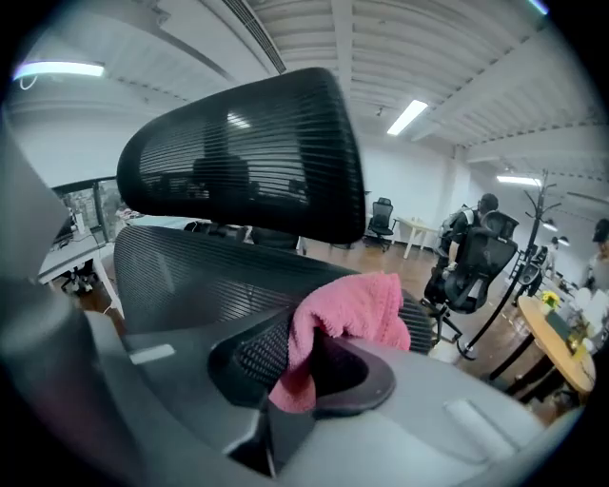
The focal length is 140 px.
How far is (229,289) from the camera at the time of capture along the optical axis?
12.6 centimetres

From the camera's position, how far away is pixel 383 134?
2727 millimetres

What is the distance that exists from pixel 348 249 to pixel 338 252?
317 mm

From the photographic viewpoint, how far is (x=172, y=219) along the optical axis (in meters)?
1.155

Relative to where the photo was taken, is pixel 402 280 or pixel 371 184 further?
pixel 371 184

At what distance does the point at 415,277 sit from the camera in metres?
2.049

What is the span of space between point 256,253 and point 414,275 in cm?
281.8

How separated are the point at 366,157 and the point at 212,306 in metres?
3.865

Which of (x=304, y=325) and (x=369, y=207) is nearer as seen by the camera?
(x=304, y=325)

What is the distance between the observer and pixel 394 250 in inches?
120.46

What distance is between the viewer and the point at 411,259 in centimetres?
268.8

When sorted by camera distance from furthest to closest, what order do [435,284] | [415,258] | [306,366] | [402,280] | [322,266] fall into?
[415,258] > [402,280] > [435,284] > [322,266] > [306,366]

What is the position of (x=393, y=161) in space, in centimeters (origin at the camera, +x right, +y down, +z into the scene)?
(210.9, -189.3, 287.0)

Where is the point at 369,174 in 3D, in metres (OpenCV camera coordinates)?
(1.544, -1.578, 3.103)

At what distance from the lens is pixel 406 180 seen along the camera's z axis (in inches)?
114.51

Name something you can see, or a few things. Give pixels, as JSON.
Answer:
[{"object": "fluffy pink cloth", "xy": [351, 309]}]

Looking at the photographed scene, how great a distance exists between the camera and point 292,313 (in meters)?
0.096

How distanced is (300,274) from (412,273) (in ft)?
9.281
